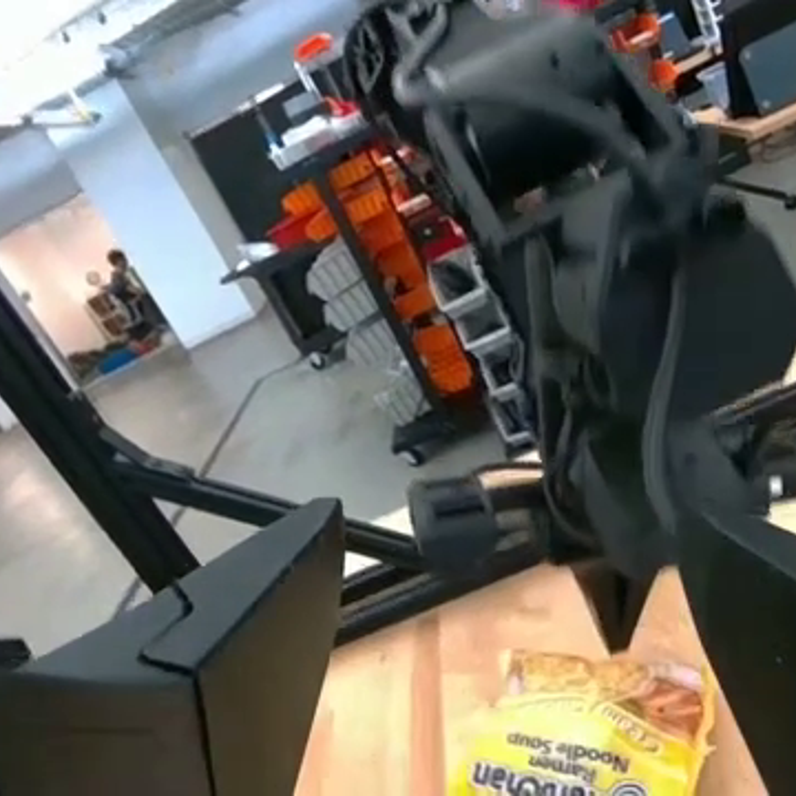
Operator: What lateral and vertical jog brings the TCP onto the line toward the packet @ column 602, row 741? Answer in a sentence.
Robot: To point right at the packet @ column 602, row 741, I need to shift 3.3 inches right and 10.8 inches down.
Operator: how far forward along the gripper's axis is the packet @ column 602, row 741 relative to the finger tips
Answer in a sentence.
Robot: Measured along the approach axis, the fingertips are short of the packet @ column 602, row 741 by 8.8 inches.
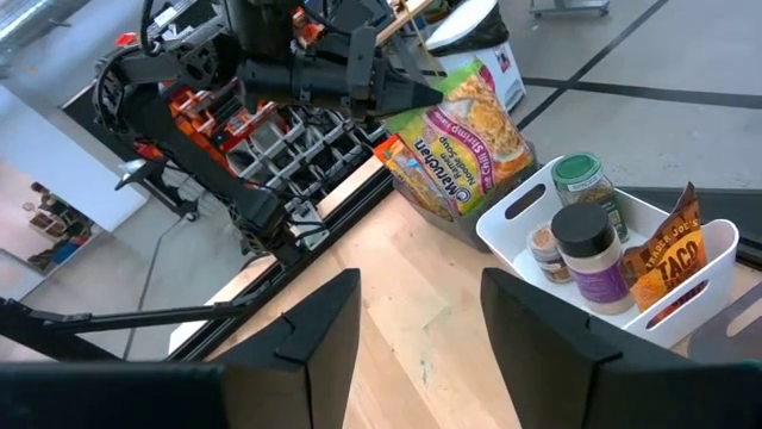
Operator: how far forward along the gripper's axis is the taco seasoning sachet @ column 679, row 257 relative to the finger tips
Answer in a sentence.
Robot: Measured along the approach axis, the fingertips are short of the taco seasoning sachet @ column 679, row 257 by 6.2 inches.
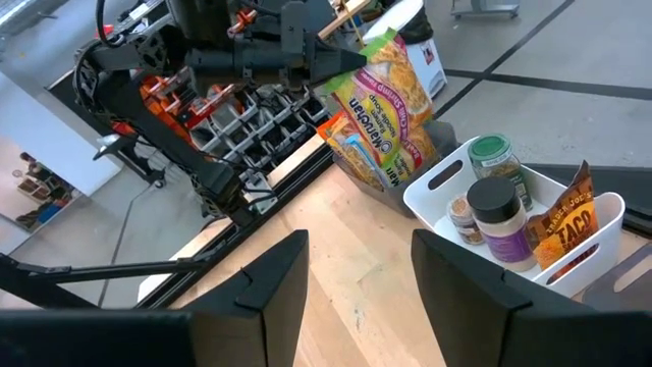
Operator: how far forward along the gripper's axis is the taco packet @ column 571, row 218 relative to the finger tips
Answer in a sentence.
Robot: Measured along the approach axis, the fingertips are short of the taco packet @ column 571, row 218 by 6.2 inches.
